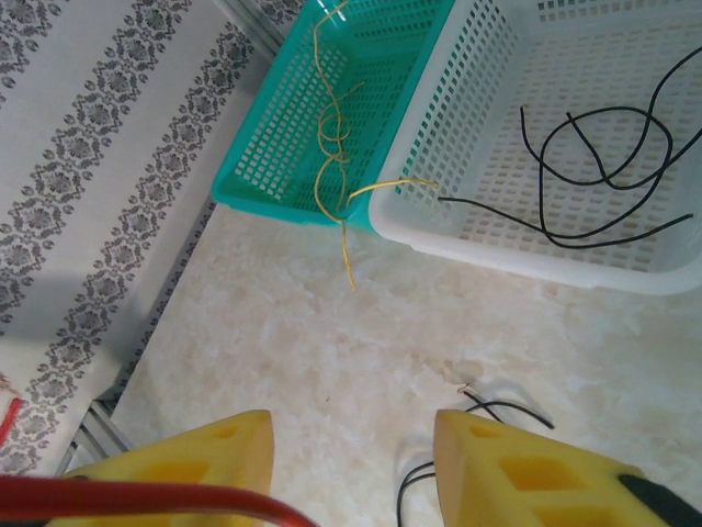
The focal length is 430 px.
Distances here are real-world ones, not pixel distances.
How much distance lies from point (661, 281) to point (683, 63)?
0.871ft

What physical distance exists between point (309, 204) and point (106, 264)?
0.367 m

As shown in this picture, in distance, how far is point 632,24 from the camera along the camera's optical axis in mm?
430

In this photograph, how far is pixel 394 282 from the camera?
484 millimetres

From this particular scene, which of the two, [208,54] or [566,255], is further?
[208,54]

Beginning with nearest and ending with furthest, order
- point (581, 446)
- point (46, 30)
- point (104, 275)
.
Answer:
point (581, 446), point (46, 30), point (104, 275)

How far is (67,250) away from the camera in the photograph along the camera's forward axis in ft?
2.159

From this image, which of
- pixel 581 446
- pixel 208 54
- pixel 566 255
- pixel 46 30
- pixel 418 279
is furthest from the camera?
pixel 208 54

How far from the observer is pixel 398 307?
468 mm

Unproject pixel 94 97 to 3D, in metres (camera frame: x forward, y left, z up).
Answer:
(0.642, 0.386, 0.257)

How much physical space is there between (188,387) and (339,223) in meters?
0.361

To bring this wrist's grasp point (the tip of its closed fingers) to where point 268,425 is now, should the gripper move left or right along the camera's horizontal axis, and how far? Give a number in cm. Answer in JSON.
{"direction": "left", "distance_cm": 1.8}

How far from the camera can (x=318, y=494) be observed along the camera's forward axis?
437 millimetres

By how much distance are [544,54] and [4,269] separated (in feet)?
2.483

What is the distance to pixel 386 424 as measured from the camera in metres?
0.426

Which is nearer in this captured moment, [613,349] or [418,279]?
[613,349]

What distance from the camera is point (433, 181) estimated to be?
43.9 cm

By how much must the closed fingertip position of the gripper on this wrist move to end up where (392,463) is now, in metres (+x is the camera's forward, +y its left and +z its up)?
(0.314, -0.038, -0.150)

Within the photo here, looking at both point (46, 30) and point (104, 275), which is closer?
point (46, 30)

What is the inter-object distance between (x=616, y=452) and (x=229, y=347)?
0.457 metres

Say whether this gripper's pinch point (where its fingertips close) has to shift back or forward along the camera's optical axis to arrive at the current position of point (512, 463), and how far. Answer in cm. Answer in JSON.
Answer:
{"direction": "back", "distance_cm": 2.3}

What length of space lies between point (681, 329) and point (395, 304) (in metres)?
0.251

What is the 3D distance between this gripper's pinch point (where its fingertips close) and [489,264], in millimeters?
250

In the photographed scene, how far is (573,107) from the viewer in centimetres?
43.4

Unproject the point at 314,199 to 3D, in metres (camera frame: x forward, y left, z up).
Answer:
(0.606, 0.052, 0.096)

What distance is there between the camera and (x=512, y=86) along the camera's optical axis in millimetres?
482

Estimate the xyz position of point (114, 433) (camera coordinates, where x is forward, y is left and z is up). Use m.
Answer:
(0.665, 0.368, -0.256)
